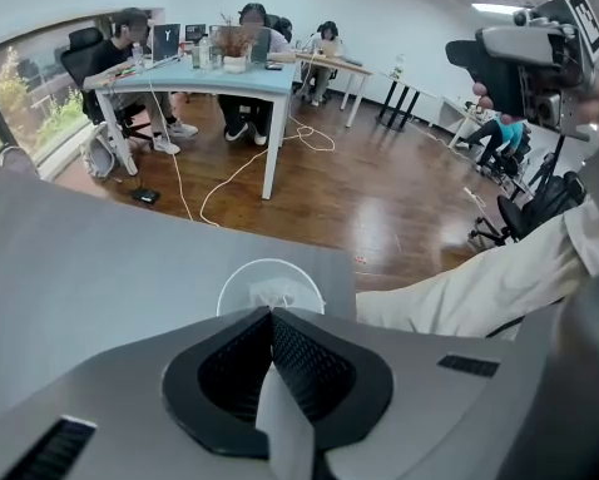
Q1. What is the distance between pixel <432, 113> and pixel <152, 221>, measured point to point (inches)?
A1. approximately 210.4 in

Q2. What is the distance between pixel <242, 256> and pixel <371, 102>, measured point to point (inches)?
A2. approximately 172.8 in

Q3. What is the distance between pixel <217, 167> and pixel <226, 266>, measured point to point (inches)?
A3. approximately 53.3 in

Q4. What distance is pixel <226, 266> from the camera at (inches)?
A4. approximately 8.9 in

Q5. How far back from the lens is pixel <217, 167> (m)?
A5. approximately 1.311 m

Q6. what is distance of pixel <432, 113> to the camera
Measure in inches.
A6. approximately 132.3 in

